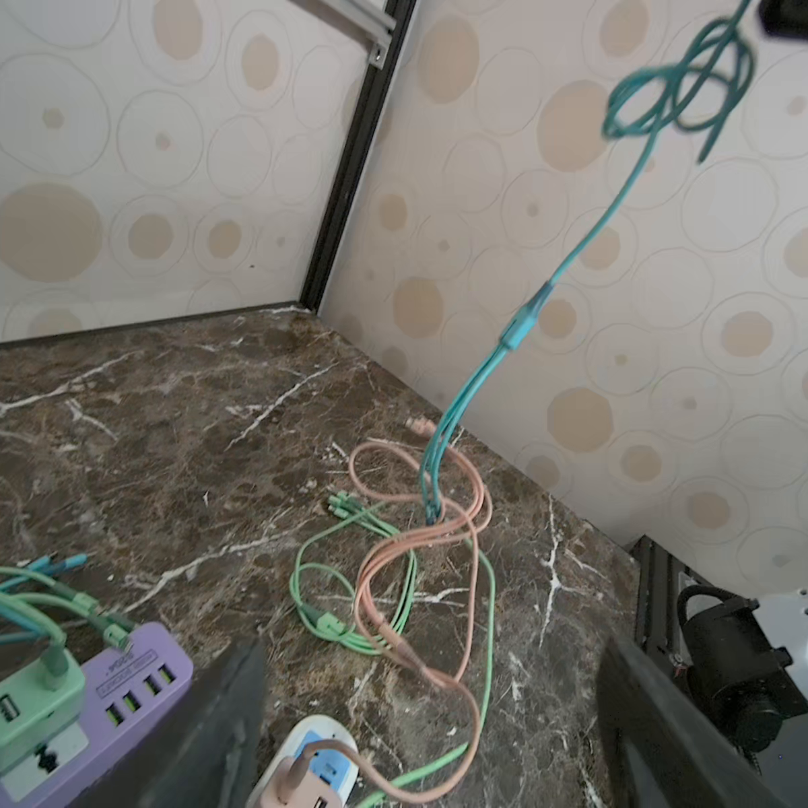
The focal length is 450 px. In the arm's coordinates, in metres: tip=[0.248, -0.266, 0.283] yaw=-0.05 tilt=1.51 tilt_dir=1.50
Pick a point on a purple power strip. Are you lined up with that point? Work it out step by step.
Purple power strip: pixel (118, 675)
Spot straight below the gripper: below the image
Gap right in the image ≈ -0.102 m
Gap up in the image ≈ 0.108 m
Image right, in the arm's axes = (cos(yaw), sin(yaw)) = (cos(-0.05), sin(-0.05)) = (0.999, -0.050)
Image up, in the arm's axes = (-sin(yaw), cos(yaw)) = (0.050, 0.999)
Move = gap right * image right + gap up * image up = -0.102 * (0.999, -0.050) + 0.108 * (0.050, 0.999) = (-0.096, 0.113) m
Goal = tip + move = (0.248, -0.266) + (-0.096, 0.113) = (0.152, -0.153) m
Distance to move = sqrt((-0.096)^2 + 0.113^2) = 0.148 m
Lined up (within 0.02 m)? 0.148 >= 0.02, so no
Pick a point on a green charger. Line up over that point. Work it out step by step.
Green charger: pixel (29, 708)
Spot straight below the gripper: below the image
Gap right in the image ≈ -0.120 m
Gap up in the image ≈ 0.064 m
Image right, in the arm's axes = (cos(yaw), sin(yaw)) = (cos(-0.05), sin(-0.05)) = (0.999, -0.050)
Image up, in the arm's axes = (-sin(yaw), cos(yaw)) = (0.050, 0.999)
Move = gap right * image right + gap up * image up = -0.120 * (0.999, -0.050) + 0.064 * (0.050, 0.999) = (-0.117, 0.070) m
Goal = tip + move = (0.248, -0.266) + (-0.117, 0.070) = (0.131, -0.196) m
Distance to move = sqrt((-0.117)^2 + 0.070^2) = 0.136 m
Lined up to begin with (within 0.02 m)? 0.136 >= 0.02, so no
